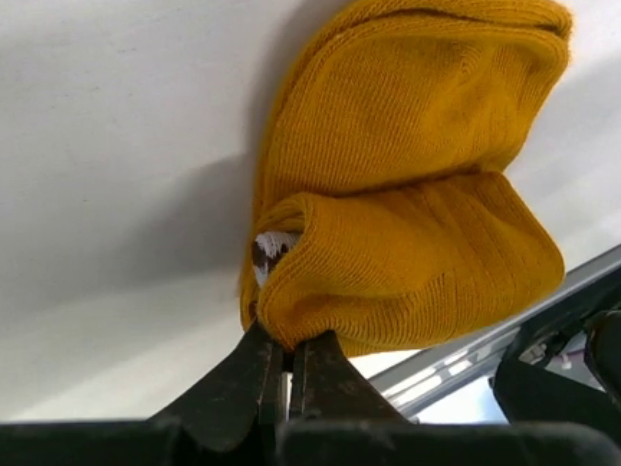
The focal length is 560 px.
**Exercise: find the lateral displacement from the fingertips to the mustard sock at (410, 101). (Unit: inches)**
1.0in right

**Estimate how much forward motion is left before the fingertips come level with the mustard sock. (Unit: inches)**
0.5in

